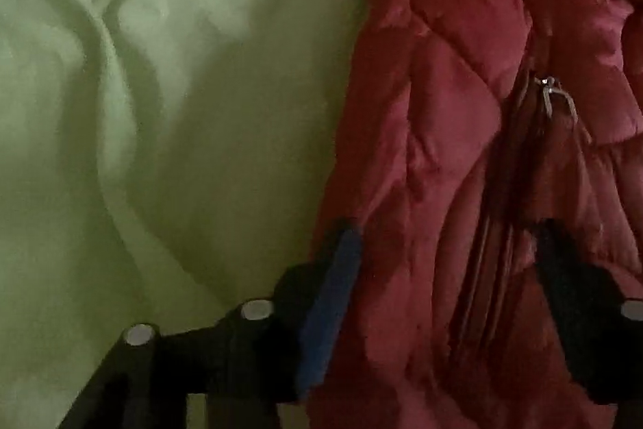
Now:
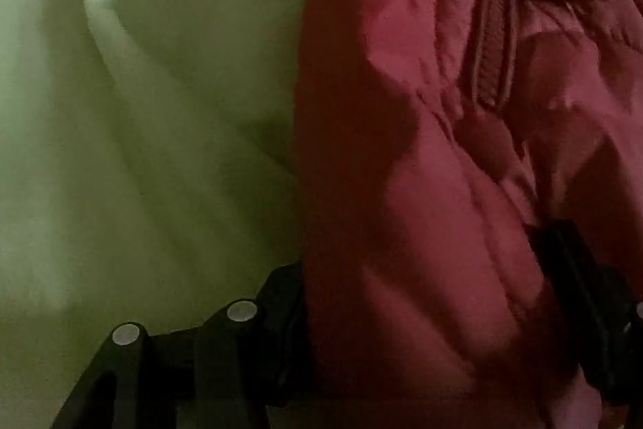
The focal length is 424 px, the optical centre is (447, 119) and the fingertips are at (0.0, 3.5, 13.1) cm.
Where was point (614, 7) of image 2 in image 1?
[605, 226]
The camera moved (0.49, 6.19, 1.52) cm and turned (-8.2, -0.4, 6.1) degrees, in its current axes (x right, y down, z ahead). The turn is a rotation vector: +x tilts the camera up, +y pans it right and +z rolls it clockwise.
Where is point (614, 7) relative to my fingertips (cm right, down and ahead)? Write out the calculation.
Match in image 1: (605, 226)
Lens distortion: too large to triangulate
Depth ~ 16.5 cm
Right of the camera ~ 7.1 cm
Down from the camera ~ -4.8 cm
From the fingertips = (right, down, depth) - fingertips = (7.1, -4.8, 16.5) - (0.0, 3.5, 13.1) = (7.1, -8.3, 3.4) cm
Between the fingers? no
